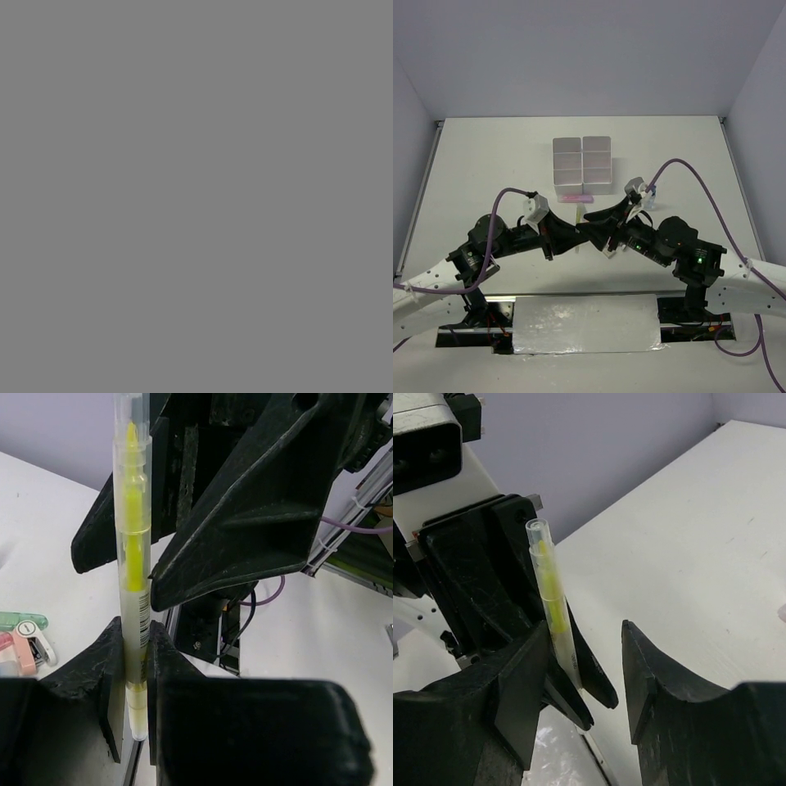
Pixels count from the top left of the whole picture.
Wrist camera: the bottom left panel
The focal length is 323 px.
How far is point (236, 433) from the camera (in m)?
0.144
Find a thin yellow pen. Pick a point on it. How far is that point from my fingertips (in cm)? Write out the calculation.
Where the fingertips would meet: at (138, 628), depth: about 14.9 cm
Thin yellow pen: at (132, 557), depth: about 9.8 cm
Forward = object depth - fingertip depth = 9.8 - 14.9 = -5.1 cm
Right of the fingertips: about 0.0 cm
Down from the fingertips: about -2.7 cm
Total distance = sqrt(forward^2 + right^2 + down^2) = sqrt((-5.1)^2 + 0.0^2 + (-2.7)^2) = 5.8 cm
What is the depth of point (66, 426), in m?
0.664
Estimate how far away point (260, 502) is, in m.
0.118
